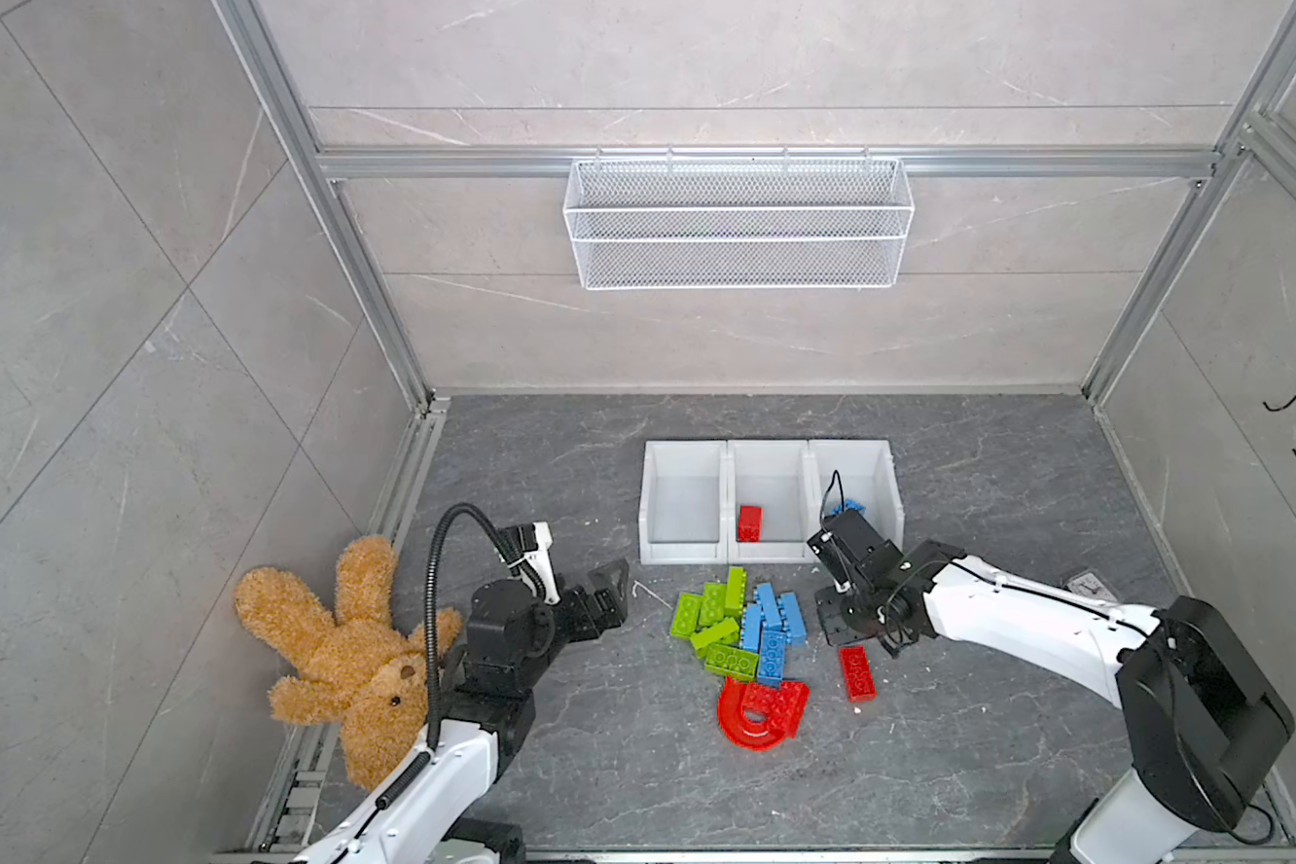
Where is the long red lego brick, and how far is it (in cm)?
(857, 670), 90.2 cm
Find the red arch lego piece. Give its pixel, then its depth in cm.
(738, 727), 86.3 cm
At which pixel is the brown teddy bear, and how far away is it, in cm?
(361, 676), 82.5 cm
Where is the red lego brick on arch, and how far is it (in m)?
(785, 703), 0.861 m
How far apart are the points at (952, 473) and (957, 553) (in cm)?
50.5
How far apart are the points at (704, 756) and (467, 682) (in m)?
0.32
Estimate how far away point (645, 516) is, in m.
0.98
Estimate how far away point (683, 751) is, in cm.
85.3
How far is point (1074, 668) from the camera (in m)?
0.53
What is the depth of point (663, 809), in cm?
81.1
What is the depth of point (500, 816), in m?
0.80
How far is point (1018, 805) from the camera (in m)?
0.81
